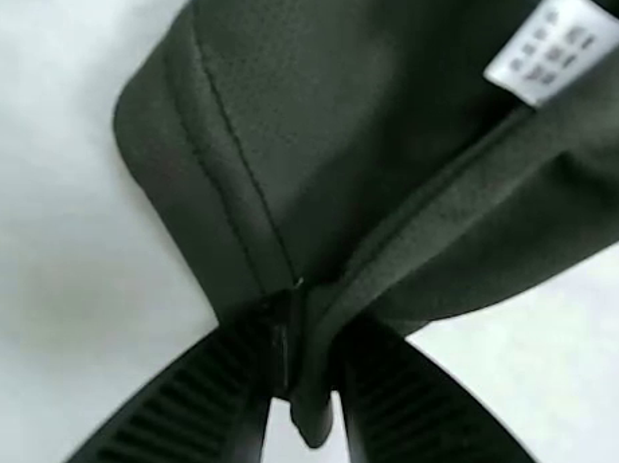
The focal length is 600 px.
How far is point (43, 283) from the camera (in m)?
0.13
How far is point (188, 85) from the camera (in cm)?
10.2
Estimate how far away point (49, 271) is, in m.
0.13
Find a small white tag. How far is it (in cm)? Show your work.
Pixel: (557, 35)
Edge pixels: (522, 23), (583, 73)
Span in the image = √((583 − 522)² + (73 − 23)²) = 79 px
Actual span ≈ 1.4 cm
Depth = focal length × actual span / span in the image = 600 × 1.4 / 79 = 10.6 cm
